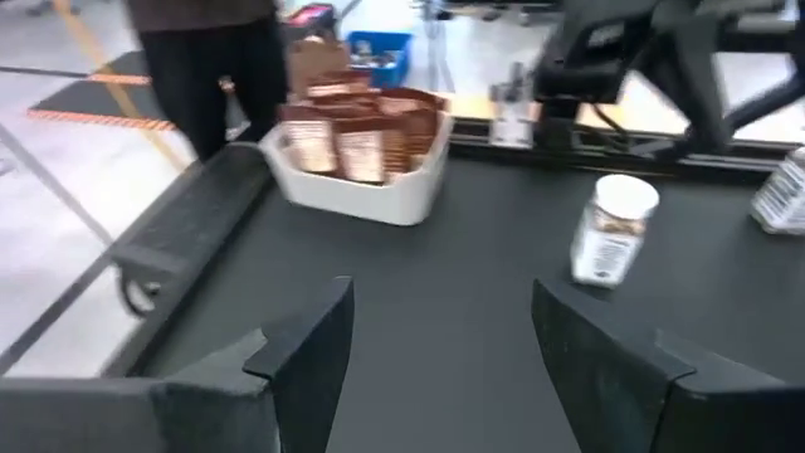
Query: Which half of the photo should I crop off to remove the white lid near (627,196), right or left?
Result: right
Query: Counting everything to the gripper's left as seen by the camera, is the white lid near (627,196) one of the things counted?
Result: no
